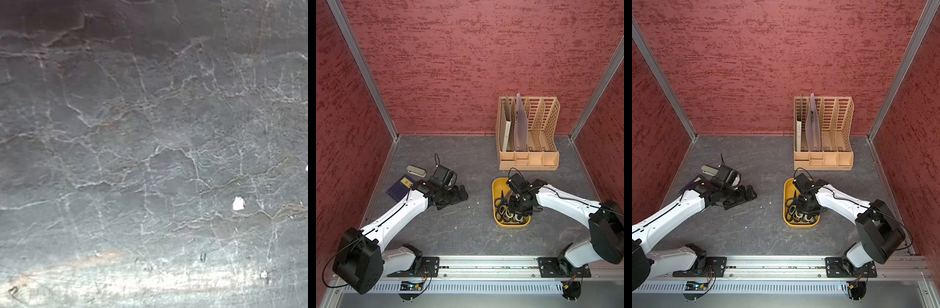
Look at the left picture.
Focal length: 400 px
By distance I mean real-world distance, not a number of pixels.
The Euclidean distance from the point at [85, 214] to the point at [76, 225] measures 0.6 cm.
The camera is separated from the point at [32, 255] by 18.3 cm.
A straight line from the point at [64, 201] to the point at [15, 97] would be 4.4 cm long.
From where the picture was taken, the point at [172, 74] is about 18.3 cm away.
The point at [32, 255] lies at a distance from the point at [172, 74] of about 9.4 cm.
